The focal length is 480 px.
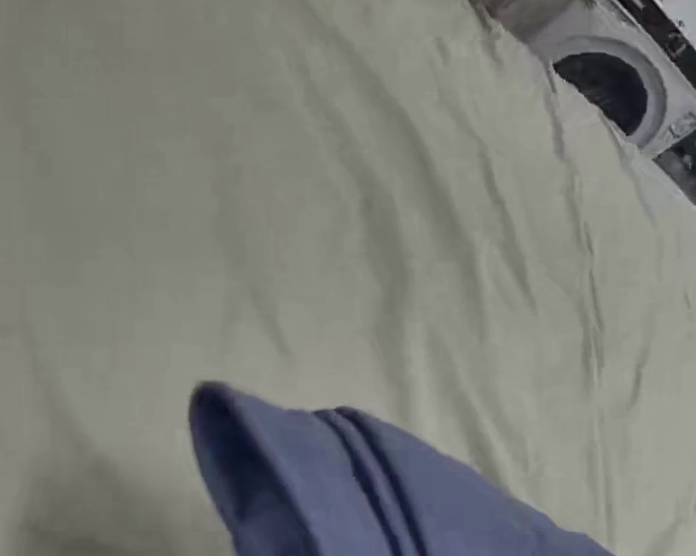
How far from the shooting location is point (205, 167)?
245 mm

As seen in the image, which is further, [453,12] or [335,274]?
[453,12]

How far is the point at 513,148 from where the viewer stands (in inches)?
18.54

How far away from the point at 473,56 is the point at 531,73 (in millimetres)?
187

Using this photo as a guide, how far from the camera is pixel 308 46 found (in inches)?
14.34

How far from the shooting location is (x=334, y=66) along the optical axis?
36.7 cm

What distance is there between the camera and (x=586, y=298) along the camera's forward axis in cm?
38.7

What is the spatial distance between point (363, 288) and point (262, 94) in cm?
14.7

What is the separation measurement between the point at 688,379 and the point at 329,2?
54.1cm

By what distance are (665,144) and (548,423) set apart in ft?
5.02

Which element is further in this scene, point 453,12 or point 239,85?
point 453,12

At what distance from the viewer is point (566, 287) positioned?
0.38m

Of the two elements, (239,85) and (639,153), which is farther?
(639,153)

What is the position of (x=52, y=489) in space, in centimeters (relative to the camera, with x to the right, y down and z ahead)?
(-10.4, 6.1, 13.8)

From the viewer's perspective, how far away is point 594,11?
1.18 m

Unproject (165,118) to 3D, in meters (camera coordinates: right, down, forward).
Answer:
(-0.099, -0.088, 0.250)

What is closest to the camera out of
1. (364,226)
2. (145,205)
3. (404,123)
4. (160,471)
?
(160,471)

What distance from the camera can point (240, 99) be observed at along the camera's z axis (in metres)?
0.29

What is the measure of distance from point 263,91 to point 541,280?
0.24 meters

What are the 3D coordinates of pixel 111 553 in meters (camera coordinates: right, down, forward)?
(-0.085, 0.083, 0.135)

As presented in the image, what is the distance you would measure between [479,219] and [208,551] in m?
0.29

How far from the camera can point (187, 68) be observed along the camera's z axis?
0.918 feet

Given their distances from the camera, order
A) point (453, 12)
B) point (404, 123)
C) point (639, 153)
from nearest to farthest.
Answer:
point (404, 123)
point (453, 12)
point (639, 153)
